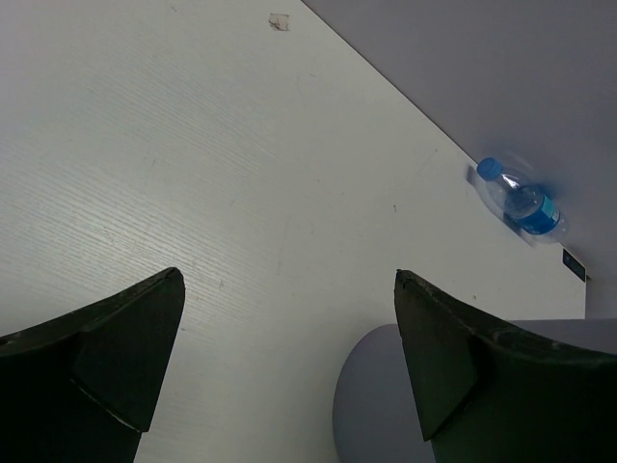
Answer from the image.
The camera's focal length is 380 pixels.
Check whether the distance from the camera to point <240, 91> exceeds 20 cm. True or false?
true
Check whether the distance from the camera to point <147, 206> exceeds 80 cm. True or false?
false
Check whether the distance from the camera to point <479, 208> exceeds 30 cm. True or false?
true
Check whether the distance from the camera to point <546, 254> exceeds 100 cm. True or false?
false
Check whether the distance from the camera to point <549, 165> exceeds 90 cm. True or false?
false
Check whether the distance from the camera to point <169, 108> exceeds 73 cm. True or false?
false
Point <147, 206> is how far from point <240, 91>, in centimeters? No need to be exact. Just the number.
16
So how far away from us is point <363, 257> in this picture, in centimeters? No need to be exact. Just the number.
46
